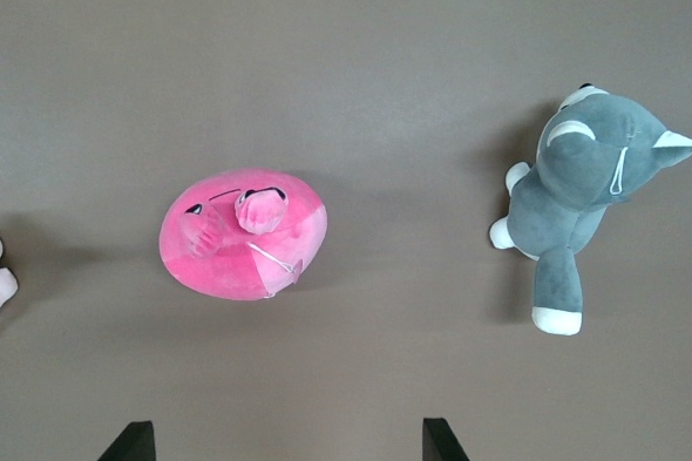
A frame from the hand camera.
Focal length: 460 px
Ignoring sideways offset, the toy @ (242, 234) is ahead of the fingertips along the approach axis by 28.9 centimeters.
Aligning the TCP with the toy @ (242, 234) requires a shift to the left.
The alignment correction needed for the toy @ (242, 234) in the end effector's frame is 6.2 centimeters to the left and 5.4 centimeters up.
